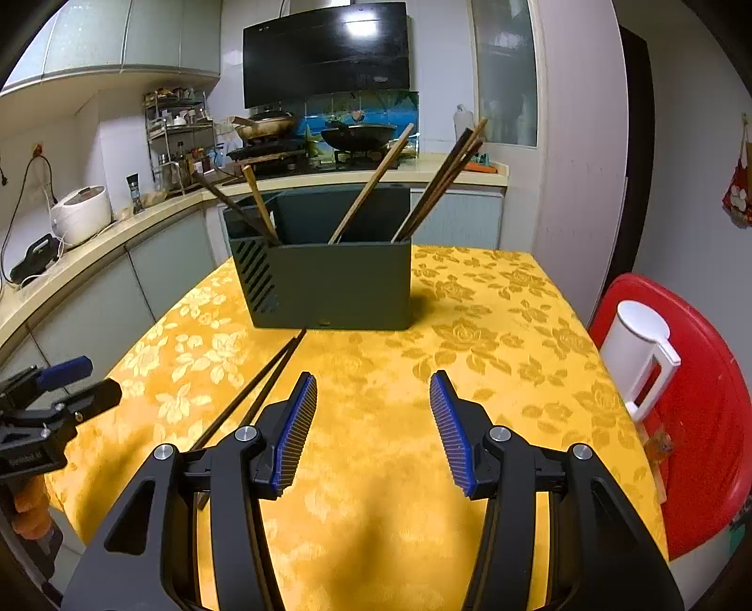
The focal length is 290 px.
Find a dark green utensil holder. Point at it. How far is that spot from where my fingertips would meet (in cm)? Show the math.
Where the fingertips would meet: at (375, 388), depth ≈ 12.9 cm
Dark green utensil holder: at (353, 283), depth ≈ 31.8 cm
Forward = object depth - fingertip depth = 31.8 - 12.9 = 18.9 cm
Right of the fingertips ≈ -2.3 cm
Down from the fingertips ≈ -6.5 cm
Total distance = √(forward² + right² + down²) = √(18.9² + (-2.3)² + (-6.5)²) = 20.1 cm
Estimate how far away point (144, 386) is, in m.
0.267
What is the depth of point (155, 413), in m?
0.236
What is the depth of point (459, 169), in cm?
24.6
